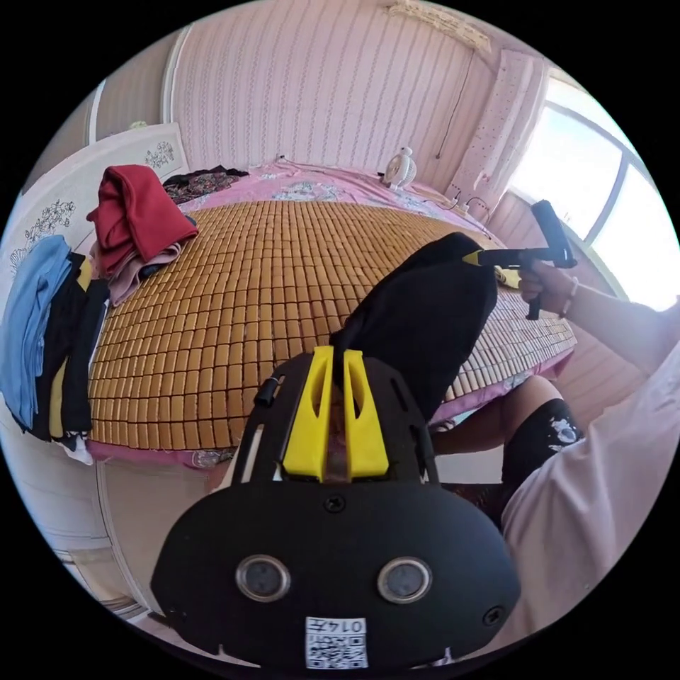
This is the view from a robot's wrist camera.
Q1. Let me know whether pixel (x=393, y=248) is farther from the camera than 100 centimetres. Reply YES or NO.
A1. NO

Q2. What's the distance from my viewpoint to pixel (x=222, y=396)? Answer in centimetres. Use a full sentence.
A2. The z-distance from the camera to pixel (x=222, y=396) is 26.5 centimetres.

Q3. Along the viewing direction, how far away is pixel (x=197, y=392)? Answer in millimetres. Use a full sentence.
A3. The distance between the lens and pixel (x=197, y=392) is 262 millimetres.

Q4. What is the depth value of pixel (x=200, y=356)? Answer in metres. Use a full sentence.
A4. The camera sees pixel (x=200, y=356) at a depth of 0.292 metres.

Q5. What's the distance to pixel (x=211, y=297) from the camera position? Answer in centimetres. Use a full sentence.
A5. Along the camera's viewing axis, pixel (x=211, y=297) is 35.8 centimetres out.

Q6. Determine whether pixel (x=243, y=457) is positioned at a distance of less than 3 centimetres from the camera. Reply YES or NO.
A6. NO

